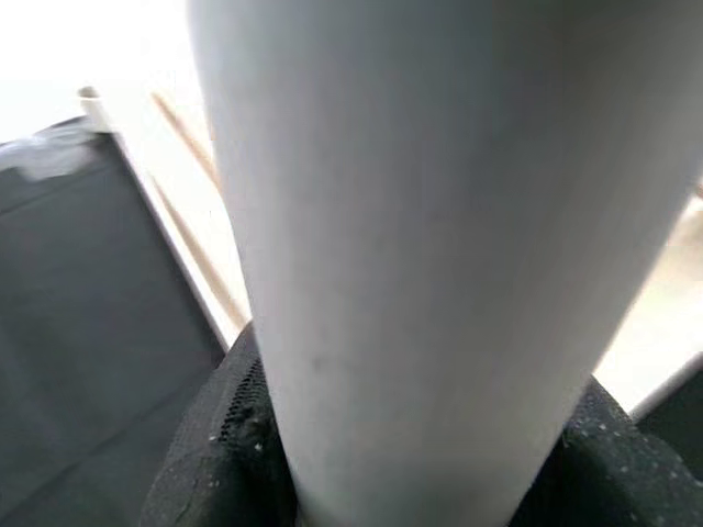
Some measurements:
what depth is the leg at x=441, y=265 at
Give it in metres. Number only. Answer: 0.042
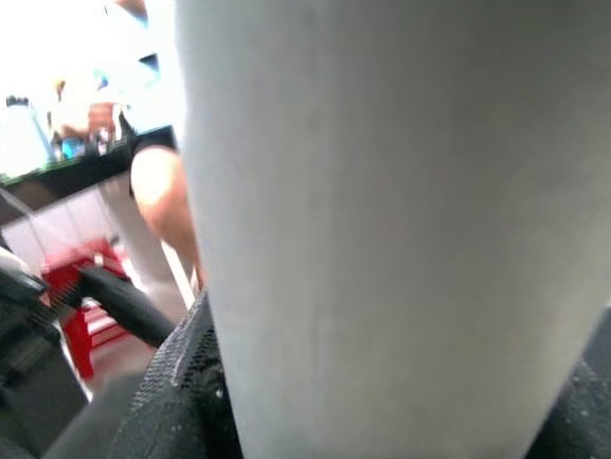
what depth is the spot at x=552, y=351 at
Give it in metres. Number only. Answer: 0.056
